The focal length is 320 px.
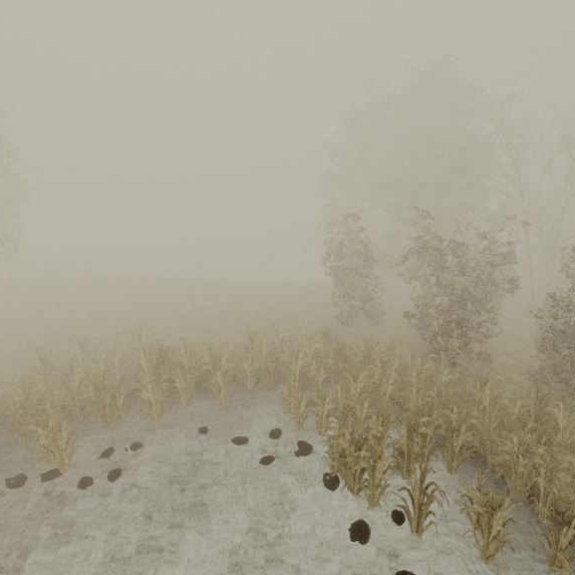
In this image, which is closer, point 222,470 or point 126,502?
point 126,502

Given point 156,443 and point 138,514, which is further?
point 156,443

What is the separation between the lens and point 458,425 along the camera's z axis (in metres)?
7.44

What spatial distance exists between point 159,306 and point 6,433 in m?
11.4

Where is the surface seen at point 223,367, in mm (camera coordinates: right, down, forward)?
(-2033, 2568, 10370)

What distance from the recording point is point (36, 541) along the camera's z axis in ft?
21.6

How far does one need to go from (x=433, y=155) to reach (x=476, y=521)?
21581 mm

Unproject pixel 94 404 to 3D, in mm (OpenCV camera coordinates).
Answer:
(-5737, 3473, 9740)

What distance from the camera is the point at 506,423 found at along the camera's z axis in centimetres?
868

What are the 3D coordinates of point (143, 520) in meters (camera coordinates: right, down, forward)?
(-3.07, 5.01, 7.00)

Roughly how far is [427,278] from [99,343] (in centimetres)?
1462

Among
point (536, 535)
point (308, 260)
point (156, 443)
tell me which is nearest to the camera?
point (536, 535)

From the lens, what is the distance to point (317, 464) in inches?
331

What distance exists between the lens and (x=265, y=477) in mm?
8029

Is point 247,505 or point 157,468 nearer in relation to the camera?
point 247,505

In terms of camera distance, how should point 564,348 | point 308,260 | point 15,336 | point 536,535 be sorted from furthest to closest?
point 308,260 → point 15,336 → point 564,348 → point 536,535

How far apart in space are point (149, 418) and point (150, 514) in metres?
3.16

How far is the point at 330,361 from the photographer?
1201 cm

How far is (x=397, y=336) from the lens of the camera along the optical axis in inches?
579

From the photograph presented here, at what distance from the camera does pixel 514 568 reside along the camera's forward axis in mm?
5897

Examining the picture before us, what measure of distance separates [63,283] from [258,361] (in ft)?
75.0
